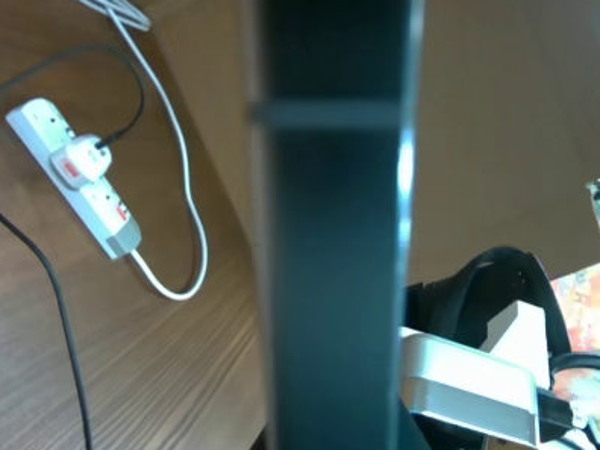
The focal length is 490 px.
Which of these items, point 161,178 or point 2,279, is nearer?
point 2,279

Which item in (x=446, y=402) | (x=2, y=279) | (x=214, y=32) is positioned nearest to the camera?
(x=446, y=402)

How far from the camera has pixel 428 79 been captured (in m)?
0.878

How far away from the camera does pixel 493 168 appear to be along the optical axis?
2.921 feet

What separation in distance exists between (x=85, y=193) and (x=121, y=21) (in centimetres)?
40.0

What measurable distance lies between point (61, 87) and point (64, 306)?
303 mm

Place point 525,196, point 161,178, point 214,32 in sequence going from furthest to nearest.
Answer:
point 214,32 > point 525,196 > point 161,178

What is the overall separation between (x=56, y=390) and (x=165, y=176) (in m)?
0.407

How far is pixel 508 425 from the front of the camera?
0.411 ft

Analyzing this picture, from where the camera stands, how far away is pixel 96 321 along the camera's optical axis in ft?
1.911

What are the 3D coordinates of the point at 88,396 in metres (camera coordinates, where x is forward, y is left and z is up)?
(0.534, 0.219, -0.179)

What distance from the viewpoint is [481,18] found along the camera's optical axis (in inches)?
32.95

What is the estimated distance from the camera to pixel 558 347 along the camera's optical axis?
21.7 cm

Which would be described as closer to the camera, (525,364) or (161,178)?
(525,364)

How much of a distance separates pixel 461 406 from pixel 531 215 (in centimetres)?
86.4

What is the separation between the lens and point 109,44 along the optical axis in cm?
81.9

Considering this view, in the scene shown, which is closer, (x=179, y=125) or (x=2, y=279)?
(x=2, y=279)

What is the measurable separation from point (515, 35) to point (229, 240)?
638 mm

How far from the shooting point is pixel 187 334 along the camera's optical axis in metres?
0.726

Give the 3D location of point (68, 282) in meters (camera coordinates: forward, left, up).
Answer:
(0.567, 0.253, -0.064)

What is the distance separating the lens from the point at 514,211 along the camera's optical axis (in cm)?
89.8

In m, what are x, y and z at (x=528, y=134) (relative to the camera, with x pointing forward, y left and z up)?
(0.864, -0.418, 0.167)

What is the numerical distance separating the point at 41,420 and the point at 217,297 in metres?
0.379
